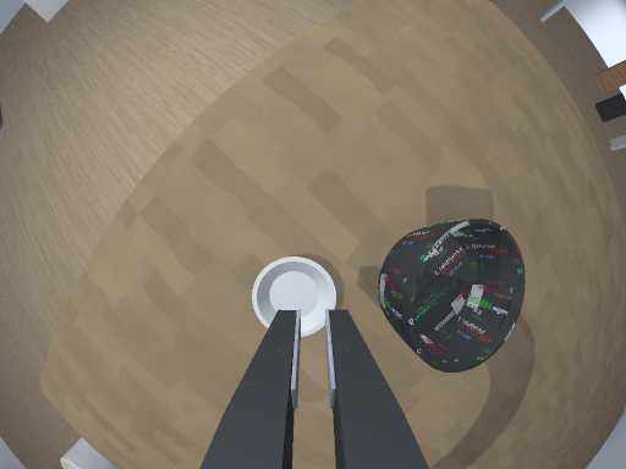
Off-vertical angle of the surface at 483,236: 2 deg
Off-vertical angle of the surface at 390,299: 3 deg
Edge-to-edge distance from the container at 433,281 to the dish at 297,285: 3 cm
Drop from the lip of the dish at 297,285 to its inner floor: 1 cm
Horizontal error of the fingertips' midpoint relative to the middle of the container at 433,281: 10 cm
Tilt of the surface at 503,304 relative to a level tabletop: 89 deg
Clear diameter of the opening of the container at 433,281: 9 cm
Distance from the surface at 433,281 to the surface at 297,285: 10 cm
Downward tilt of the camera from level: 86 deg
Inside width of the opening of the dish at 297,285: 5 cm
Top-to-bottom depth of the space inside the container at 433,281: 6 cm
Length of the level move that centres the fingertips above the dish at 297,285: 1 cm
